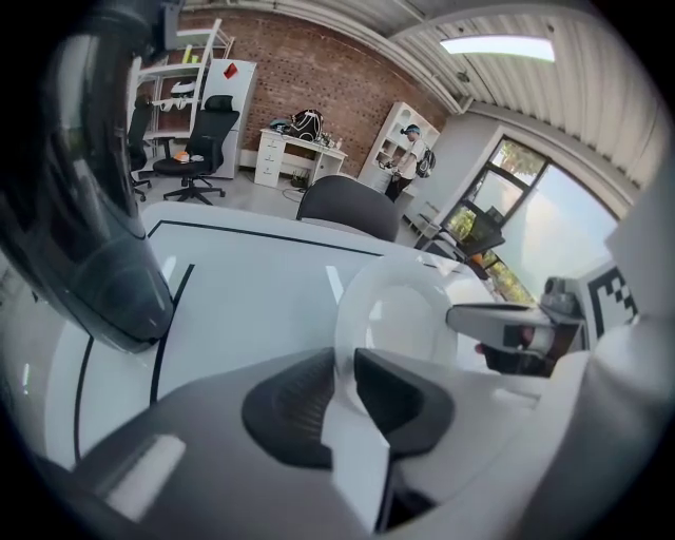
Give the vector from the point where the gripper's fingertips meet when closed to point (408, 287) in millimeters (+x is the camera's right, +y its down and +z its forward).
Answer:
(58, -35, 42)

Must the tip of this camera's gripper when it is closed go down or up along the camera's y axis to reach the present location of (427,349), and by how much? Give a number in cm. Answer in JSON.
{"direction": "down", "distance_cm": 3.2}

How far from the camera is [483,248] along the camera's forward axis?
3.564ft

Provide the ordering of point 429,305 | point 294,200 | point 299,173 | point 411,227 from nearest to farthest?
point 429,305 < point 294,200 < point 299,173 < point 411,227

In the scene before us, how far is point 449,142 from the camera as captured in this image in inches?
86.10

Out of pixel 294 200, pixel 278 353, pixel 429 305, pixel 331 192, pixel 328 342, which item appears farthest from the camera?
pixel 294 200

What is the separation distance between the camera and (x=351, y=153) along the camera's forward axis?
95.60 inches

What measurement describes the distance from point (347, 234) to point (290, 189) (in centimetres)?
237.6

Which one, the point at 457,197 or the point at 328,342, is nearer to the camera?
the point at 328,342

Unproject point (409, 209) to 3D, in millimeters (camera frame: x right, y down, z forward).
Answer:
(1429, -1275, 3116)

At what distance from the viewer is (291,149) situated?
204.7 cm

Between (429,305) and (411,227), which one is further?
(411,227)

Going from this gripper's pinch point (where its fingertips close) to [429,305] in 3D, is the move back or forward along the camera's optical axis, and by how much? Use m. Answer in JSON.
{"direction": "forward", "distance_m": 0.045}

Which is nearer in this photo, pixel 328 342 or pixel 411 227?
pixel 328 342

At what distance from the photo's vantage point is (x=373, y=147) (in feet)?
7.69

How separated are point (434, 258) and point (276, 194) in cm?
216.0

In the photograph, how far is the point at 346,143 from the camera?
7.474 feet

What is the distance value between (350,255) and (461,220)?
11.090ft

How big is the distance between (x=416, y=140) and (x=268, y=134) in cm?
192.6

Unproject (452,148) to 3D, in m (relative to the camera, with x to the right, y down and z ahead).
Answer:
(2.048, -2.250, 2.161)

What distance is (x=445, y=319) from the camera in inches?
5.96

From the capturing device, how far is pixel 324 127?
198.0 cm

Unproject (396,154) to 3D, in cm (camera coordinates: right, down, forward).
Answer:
(95.2, -204.4, 239.1)

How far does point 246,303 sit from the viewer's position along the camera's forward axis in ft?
0.40

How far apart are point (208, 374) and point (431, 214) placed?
3.29 m

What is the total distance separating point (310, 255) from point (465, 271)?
46.2 cm

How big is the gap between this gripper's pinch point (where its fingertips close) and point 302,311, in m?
0.06
